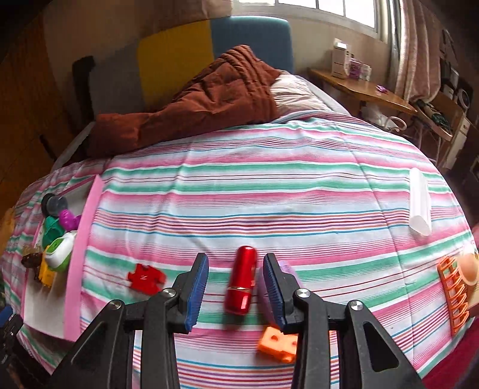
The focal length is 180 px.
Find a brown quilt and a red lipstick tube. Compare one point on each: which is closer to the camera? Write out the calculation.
Brown quilt: at (192, 104), depth ~ 33.8 cm
Red lipstick tube: at (241, 279), depth ~ 16.4 cm
Compare the depths: 16.4 < 33.8
Closer to the camera: red lipstick tube
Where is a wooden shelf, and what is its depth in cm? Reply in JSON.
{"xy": [362, 88], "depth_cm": 58.0}
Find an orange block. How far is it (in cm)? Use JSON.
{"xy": [277, 344], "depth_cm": 12.0}
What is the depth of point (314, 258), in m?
0.190
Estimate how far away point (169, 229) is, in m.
0.230
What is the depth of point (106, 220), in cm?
24.3
